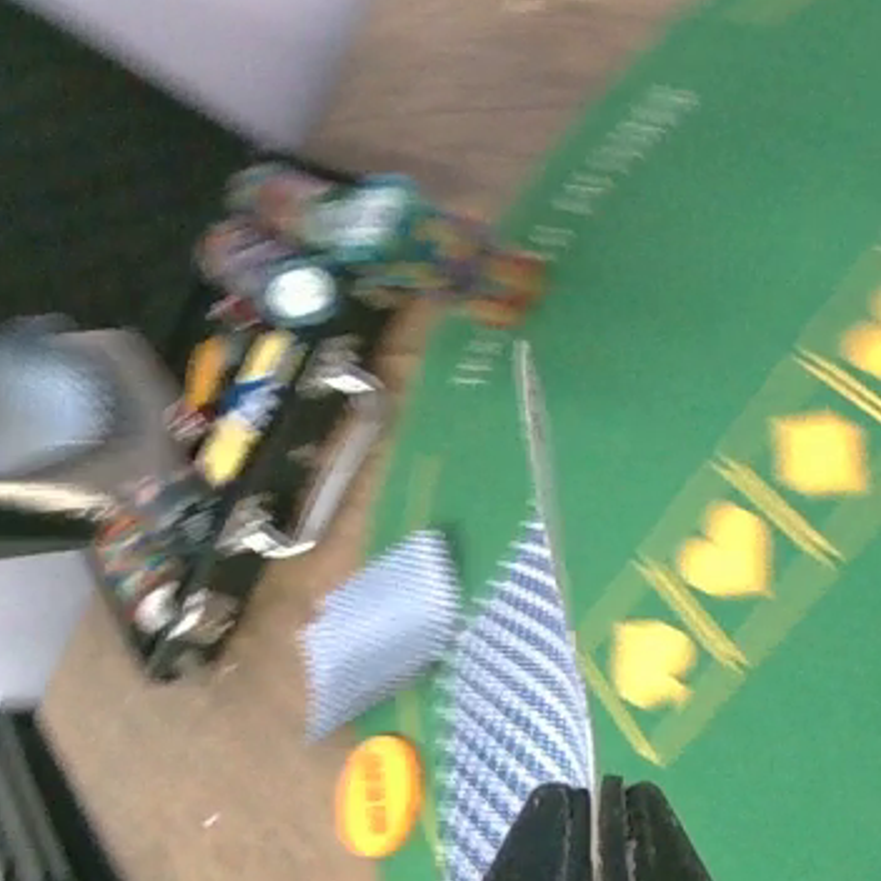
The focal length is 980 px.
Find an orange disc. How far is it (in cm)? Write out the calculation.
Position in the image: (381, 777)
Edges: (379, 737), (379, 857)
Apparent size = 857 − 737 = 120 px
Real size ≈ 4.8 cm
Distance = focal length × real size ÷ apparent size = 980 × 4.8 ÷ 120 = 39.2 cm
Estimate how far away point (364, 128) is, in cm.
63.7
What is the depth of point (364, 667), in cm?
43.8
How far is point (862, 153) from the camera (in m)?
0.346
